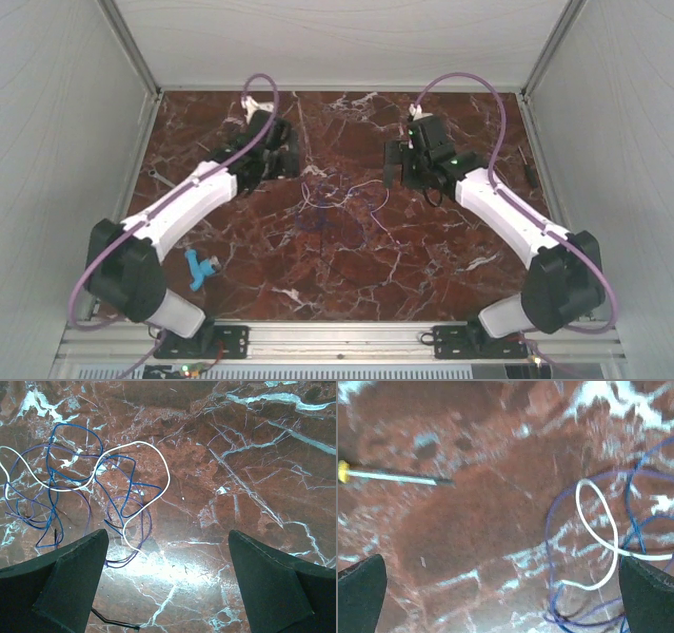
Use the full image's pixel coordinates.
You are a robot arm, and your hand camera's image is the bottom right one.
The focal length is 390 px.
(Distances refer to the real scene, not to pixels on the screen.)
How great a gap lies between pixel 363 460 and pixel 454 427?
0.069m

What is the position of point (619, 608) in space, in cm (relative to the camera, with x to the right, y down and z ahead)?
(8.6, 7.7, 29.6)

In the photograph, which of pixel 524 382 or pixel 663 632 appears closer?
pixel 663 632

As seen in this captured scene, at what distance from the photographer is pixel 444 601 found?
29.0cm

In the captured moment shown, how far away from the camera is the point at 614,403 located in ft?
0.927

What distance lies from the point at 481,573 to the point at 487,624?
0.130 feet

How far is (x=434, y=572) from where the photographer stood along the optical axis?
0.945 feet

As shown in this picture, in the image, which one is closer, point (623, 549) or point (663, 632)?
point (663, 632)

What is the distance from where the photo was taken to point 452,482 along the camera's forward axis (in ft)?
0.927

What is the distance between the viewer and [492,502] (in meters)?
0.285

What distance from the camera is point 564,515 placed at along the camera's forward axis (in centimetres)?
28.8

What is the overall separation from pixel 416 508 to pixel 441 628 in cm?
9.2

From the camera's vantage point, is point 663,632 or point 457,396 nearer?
point 663,632

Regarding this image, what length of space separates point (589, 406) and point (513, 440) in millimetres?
60

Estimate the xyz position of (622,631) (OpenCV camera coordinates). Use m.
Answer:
(0.089, 0.096, 0.298)

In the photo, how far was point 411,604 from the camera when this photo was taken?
0.950 ft

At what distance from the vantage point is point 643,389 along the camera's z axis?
28.2cm
